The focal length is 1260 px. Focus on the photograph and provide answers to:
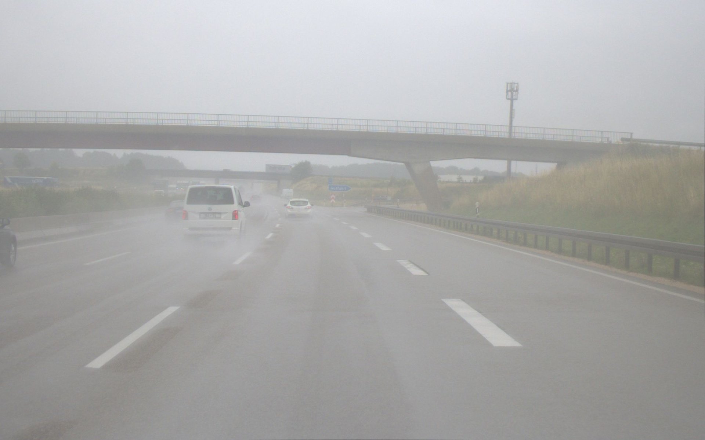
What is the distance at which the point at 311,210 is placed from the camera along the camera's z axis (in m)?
79.8

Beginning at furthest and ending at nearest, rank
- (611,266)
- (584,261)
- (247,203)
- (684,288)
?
(247,203)
(584,261)
(611,266)
(684,288)

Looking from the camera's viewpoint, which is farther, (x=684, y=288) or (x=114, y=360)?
(x=684, y=288)

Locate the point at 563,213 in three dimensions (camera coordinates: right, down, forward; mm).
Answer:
(10011, -117, 59059)

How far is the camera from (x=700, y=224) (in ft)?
122

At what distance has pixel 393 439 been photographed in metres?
8.11

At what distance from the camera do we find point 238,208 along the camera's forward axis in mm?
38843

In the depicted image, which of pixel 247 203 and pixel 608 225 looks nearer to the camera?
pixel 247 203

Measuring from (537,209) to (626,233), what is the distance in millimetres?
21988

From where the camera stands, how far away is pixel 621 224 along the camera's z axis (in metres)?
46.5

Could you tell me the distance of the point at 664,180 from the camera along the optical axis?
49416 millimetres

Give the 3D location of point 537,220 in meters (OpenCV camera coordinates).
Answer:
(9.24, 0.26, 61.98)

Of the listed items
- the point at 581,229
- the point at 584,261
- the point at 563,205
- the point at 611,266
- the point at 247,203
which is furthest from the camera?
the point at 563,205

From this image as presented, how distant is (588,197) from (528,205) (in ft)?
42.1

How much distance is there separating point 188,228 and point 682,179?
19.0 m

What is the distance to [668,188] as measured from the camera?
1859 inches

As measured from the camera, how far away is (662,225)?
4130 centimetres

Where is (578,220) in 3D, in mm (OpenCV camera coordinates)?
(9751, 226, 53682)

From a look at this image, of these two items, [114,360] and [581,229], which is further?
[581,229]

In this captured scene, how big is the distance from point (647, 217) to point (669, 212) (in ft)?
5.79

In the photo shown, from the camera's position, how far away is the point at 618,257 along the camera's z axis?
30.7 metres

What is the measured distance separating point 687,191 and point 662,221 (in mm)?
2492

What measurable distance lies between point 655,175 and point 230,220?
2060 cm
